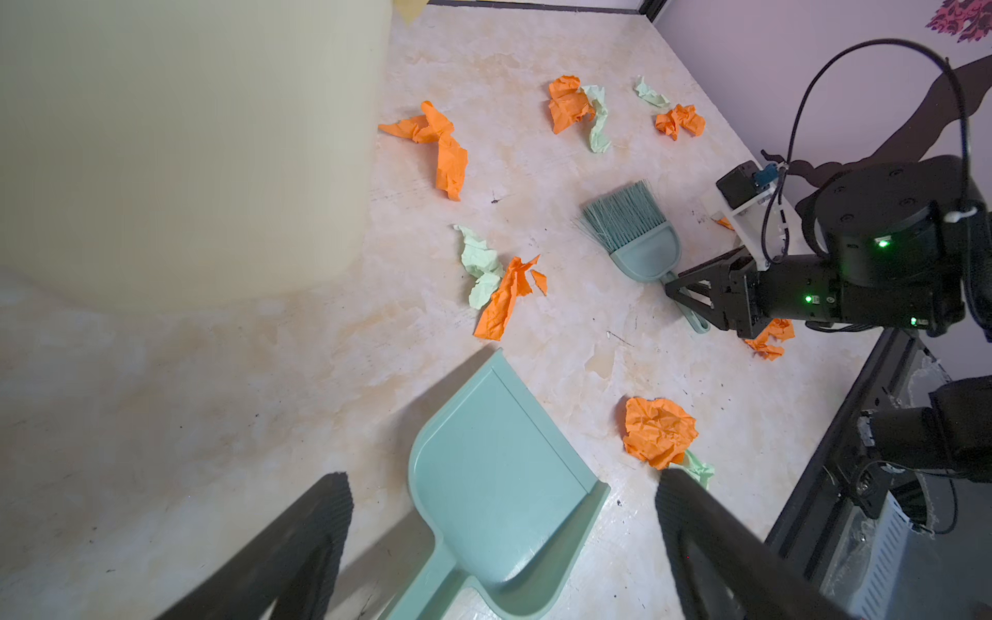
required lateral move for the teal brush: right
side offset the teal plastic dustpan: right by 0.7 cm
gripper advance to level with the teal plastic dustpan: 11.6 cm
